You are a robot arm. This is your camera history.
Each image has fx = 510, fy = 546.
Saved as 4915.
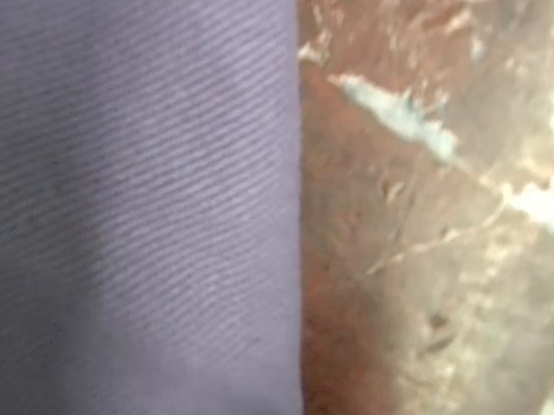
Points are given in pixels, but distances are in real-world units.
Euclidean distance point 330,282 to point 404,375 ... 0.02 meters
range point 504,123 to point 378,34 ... 0.02 meters
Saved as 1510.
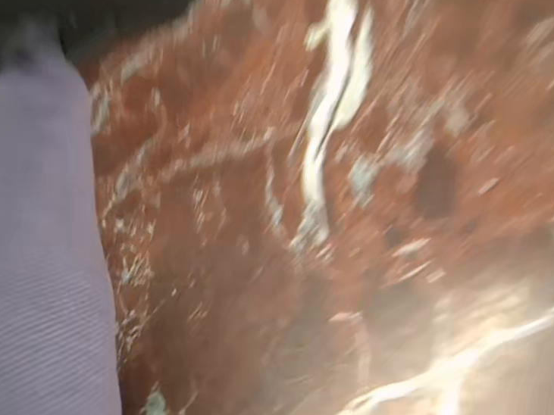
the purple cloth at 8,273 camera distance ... 0.13 meters
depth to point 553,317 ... 0.21 meters
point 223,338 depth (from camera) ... 0.19 meters
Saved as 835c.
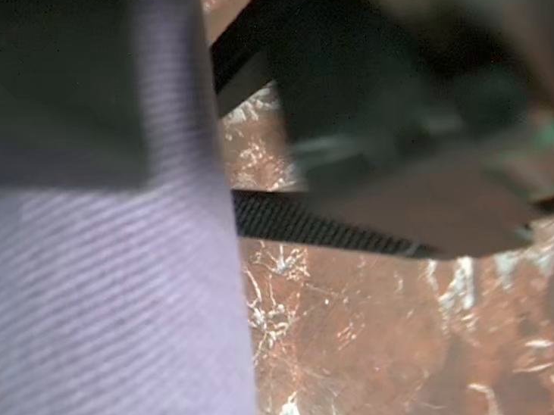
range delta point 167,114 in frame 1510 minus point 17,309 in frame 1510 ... 0.07 meters
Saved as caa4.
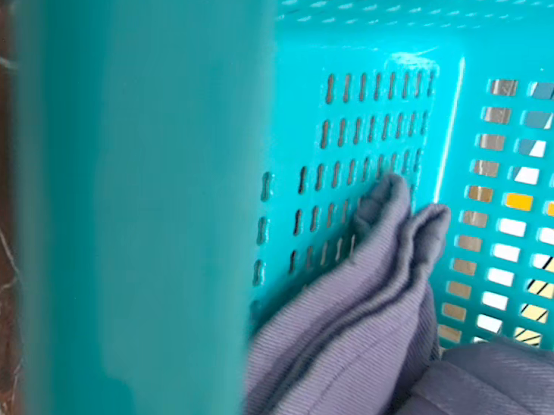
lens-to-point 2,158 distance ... 0.11 meters
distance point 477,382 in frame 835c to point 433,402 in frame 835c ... 0.02 meters
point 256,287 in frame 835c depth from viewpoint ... 0.17 meters
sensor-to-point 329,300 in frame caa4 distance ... 0.21 meters
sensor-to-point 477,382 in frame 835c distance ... 0.21 meters
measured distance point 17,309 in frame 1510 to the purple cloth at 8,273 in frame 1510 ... 0.01 meters
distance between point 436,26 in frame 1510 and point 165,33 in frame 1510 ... 0.10 meters
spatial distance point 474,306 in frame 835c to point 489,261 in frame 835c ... 0.02 meters
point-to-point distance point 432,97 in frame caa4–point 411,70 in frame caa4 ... 0.02 meters
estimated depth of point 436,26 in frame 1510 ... 0.22 meters
